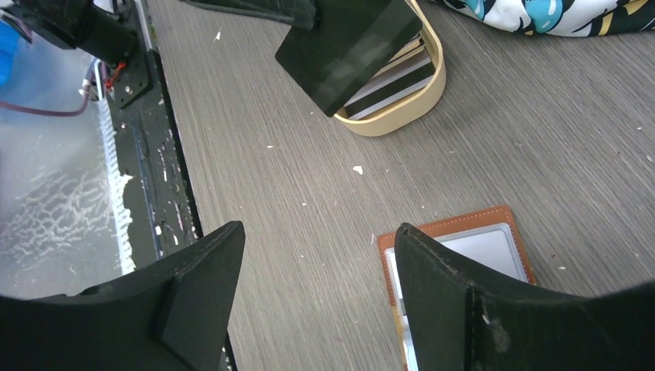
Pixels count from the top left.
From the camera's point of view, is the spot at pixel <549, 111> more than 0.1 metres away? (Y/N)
Y
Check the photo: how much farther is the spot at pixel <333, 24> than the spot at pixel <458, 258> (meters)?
about 0.079 metres
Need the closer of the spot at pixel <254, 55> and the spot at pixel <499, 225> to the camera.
the spot at pixel <499, 225>
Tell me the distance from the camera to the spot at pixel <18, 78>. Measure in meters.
about 0.675 metres
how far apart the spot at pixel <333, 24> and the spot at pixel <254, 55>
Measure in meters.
about 0.247 metres
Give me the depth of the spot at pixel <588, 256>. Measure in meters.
about 0.222 metres
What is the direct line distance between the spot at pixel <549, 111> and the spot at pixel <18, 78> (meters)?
about 0.916 metres
